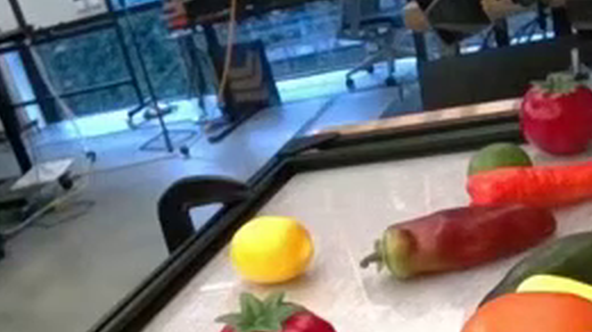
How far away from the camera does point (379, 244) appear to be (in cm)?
51.5

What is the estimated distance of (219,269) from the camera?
61.2cm

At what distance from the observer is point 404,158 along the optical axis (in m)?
0.776

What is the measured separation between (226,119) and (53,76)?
4.635 feet

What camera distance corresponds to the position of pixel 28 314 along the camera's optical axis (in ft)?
9.457

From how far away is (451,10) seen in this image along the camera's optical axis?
58.7cm

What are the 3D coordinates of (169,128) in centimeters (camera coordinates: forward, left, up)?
(526.7, 88.1, 25.1)

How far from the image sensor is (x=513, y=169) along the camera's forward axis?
0.565m

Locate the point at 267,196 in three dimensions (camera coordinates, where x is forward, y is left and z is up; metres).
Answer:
(0.766, 0.029, -0.033)

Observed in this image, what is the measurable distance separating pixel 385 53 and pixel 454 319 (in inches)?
179.66

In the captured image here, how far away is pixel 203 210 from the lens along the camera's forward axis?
0.752 metres

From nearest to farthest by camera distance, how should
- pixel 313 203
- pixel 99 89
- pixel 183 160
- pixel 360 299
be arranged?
1. pixel 360 299
2. pixel 313 203
3. pixel 183 160
4. pixel 99 89

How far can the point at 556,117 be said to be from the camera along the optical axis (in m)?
0.648

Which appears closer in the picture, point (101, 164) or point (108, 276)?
point (108, 276)

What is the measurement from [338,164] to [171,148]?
413.0 cm

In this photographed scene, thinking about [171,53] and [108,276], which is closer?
[108,276]

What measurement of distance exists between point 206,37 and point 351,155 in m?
4.353

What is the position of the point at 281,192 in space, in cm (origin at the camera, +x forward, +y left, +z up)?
(77.4, 1.5, -2.9)

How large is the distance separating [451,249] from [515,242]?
47 millimetres

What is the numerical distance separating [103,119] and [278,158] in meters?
4.907

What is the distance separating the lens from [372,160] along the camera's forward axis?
790 millimetres

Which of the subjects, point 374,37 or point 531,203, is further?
point 374,37

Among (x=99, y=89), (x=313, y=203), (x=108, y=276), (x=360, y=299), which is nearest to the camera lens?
(x=360, y=299)
